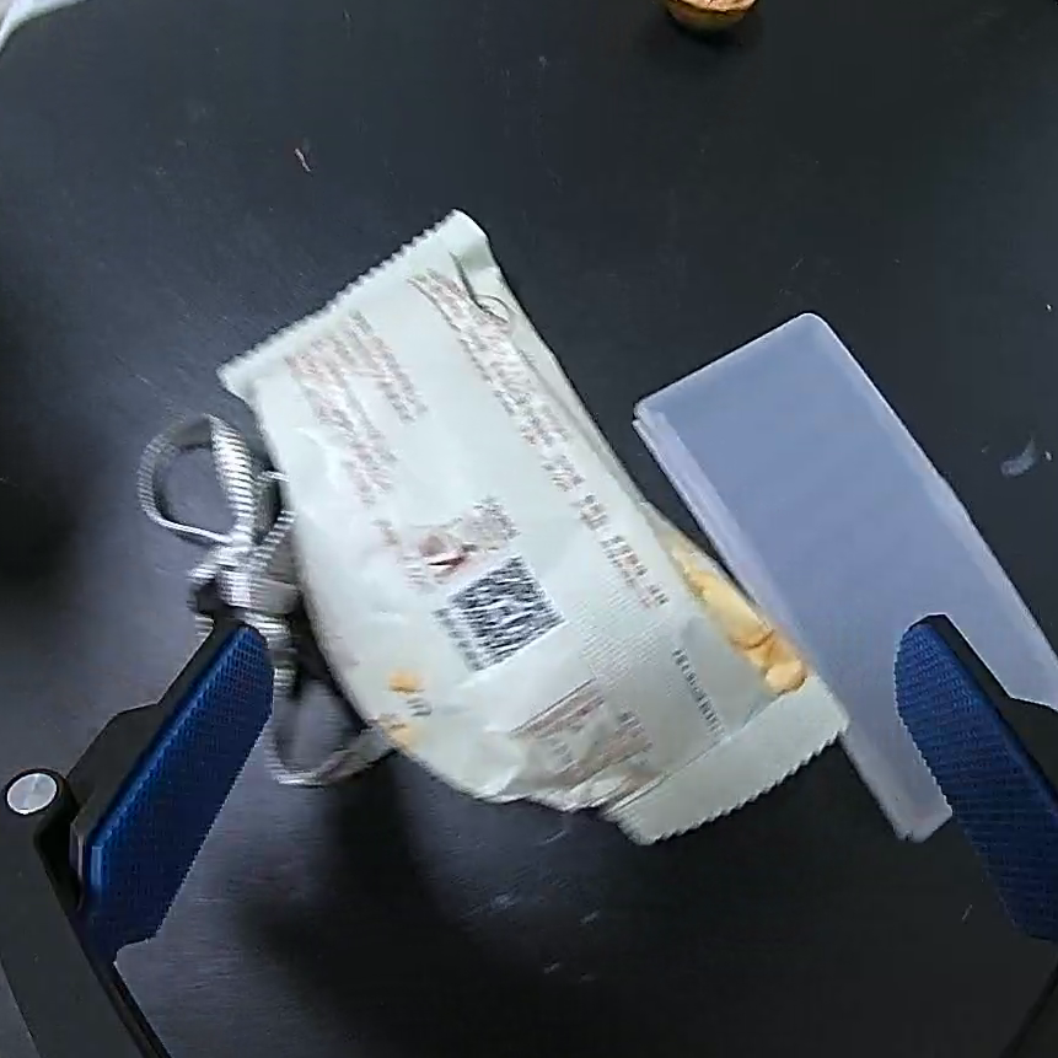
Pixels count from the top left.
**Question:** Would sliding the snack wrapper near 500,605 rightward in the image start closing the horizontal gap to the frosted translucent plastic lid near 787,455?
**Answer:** yes

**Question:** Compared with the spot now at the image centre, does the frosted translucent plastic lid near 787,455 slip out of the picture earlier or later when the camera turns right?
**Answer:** later

